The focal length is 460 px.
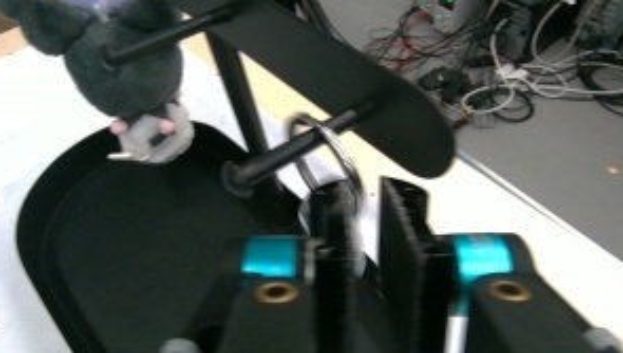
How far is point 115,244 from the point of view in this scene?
1.042 feet

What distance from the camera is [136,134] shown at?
291 millimetres

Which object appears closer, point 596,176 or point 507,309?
point 507,309

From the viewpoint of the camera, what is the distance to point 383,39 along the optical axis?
1.57 m

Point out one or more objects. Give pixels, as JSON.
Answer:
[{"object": "carabiner", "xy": [330, 174]}]

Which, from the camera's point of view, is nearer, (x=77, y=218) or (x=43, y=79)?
(x=77, y=218)

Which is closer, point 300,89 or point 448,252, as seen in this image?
point 448,252

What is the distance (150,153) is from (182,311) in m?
0.10

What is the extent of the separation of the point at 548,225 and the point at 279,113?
0.778 feet

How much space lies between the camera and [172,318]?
0.28 meters

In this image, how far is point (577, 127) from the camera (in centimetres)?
123.7

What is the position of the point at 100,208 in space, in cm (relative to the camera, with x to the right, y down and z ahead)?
(-15.7, 2.4, 33.9)

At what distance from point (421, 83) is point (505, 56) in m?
0.28

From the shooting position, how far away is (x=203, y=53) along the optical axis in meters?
0.47

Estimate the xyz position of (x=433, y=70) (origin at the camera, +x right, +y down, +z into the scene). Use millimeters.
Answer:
(370, -317, 1401)

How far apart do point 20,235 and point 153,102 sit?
0.13 metres

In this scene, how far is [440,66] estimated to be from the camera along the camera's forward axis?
144.3 cm

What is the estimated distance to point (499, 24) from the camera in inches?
54.42
